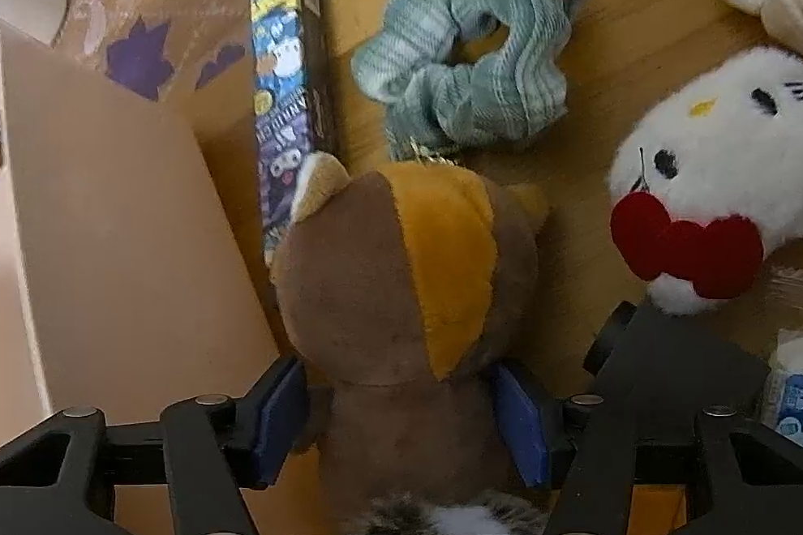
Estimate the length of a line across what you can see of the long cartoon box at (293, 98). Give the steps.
Physical size ≈ 2.8 cm
Opposite edges: (253, 101), (330, 96)
Size in the image = sqrt((330 - 253)^2 + (101 - 96)^2) = 77 px
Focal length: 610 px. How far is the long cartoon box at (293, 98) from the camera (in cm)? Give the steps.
Depth = focal length * physical size / size in the image = 610 * 2.8 / 77 = 22.2 cm
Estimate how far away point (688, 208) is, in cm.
12.2
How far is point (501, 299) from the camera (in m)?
0.138
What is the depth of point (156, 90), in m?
0.278
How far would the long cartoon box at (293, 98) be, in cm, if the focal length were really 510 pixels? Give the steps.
Depth = focal length * physical size / size in the image = 510 * 2.8 / 77 = 18.5 cm
